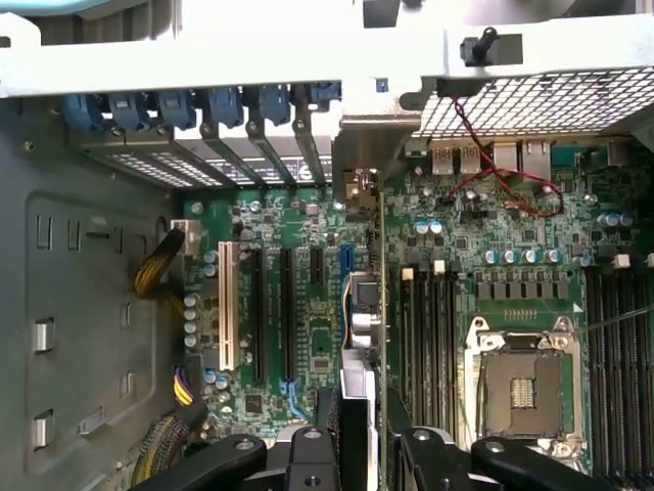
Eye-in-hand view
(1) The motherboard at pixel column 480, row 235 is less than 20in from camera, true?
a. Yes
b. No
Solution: a. Yes
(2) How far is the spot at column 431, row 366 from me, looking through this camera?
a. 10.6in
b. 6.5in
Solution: a. 10.6in
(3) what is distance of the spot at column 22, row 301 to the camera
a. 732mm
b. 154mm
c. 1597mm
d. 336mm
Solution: b. 154mm
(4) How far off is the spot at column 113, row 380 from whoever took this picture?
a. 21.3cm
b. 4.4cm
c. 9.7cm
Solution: a. 21.3cm
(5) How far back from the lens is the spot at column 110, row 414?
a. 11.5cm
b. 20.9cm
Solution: b. 20.9cm
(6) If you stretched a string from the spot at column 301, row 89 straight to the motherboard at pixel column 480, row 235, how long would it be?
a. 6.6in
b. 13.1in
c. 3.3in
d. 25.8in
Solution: a. 6.6in
